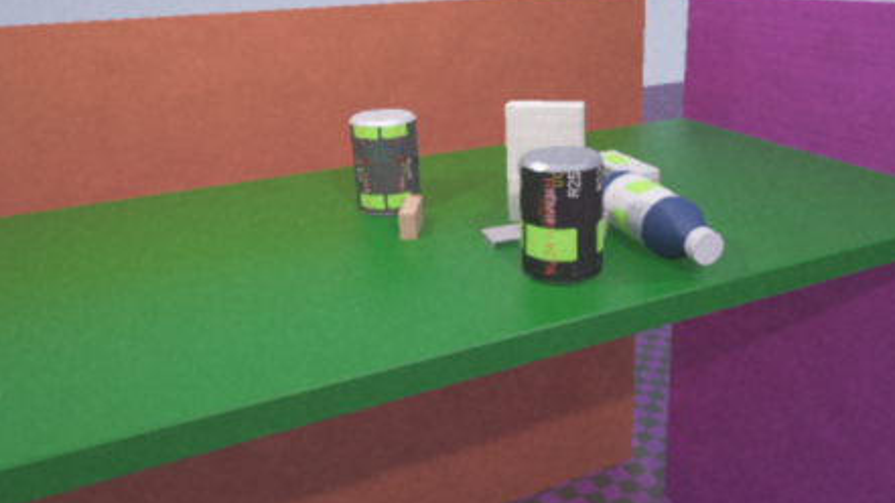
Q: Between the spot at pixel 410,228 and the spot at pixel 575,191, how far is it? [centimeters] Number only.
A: 22
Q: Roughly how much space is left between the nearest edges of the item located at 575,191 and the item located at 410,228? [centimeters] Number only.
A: 13
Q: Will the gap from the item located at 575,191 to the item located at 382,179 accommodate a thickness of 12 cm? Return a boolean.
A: true
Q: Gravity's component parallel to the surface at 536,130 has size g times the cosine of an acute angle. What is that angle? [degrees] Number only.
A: 0
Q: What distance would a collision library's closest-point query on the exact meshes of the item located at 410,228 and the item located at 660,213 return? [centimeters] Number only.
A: 19
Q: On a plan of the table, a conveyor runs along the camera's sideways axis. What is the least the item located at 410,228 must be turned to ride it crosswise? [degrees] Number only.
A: 7
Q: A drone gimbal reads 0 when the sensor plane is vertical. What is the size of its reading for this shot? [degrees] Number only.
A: 22
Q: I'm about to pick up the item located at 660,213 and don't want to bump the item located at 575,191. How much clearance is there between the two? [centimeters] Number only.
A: 4
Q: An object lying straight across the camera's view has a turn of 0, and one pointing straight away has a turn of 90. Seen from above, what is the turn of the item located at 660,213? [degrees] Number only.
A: 74
